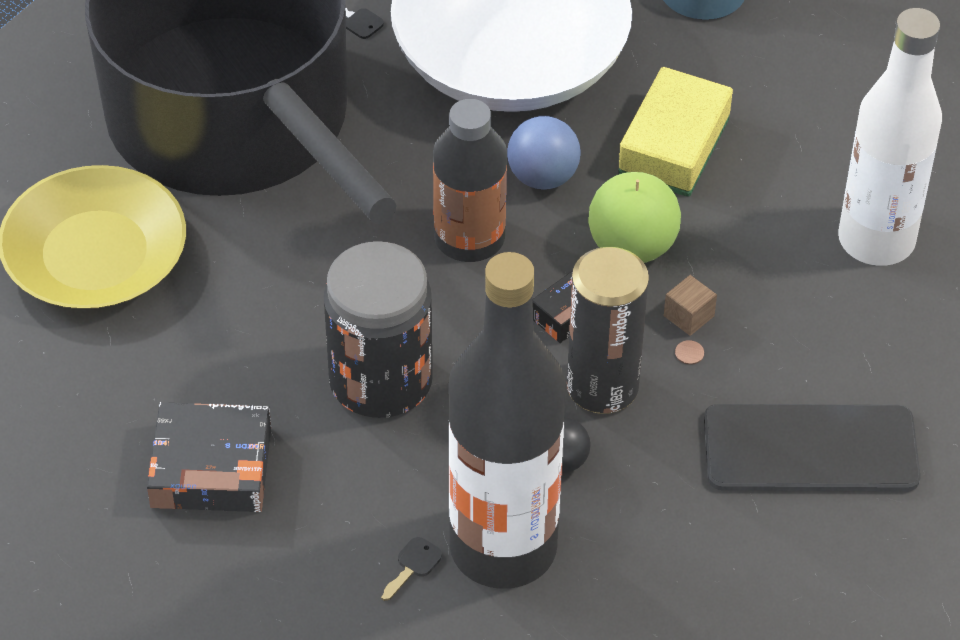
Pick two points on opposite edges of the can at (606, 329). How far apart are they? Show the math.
True size ≈ 5.2 cm
Endpoints: (570, 327), (643, 333)
Size in pixels = sqrt((643 - 570)^2 + (333 - 327)^2) = 73 px
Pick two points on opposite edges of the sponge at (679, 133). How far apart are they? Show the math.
True size ≈ 6.6 cm
Endpoints: (637, 112), (712, 150)
Size in pixels = sqrt((712 - 637)^2 + (150 - 112)^2) = 84 px
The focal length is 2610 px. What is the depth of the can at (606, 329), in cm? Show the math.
Distance from the camera = focal length * true size / size in pixels = 2610 * 5.2 / 73 = 185.9 cm
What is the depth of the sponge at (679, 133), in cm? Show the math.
Distance from the camera = focal length * true size / size in pixels = 2610 * 6.6 / 84 = 205.1 cm
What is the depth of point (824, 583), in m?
1.82
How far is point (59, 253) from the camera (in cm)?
199.5
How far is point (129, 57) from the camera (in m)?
2.12
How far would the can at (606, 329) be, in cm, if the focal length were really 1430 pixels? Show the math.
Distance from the camera = focal length * true size / size in pixels = 1430 * 5.2 / 73 = 101.9 cm
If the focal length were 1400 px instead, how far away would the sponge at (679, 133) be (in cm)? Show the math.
Distance from the camera = focal length * true size / size in pixels = 1400 * 6.6 / 84 = 110.0 cm
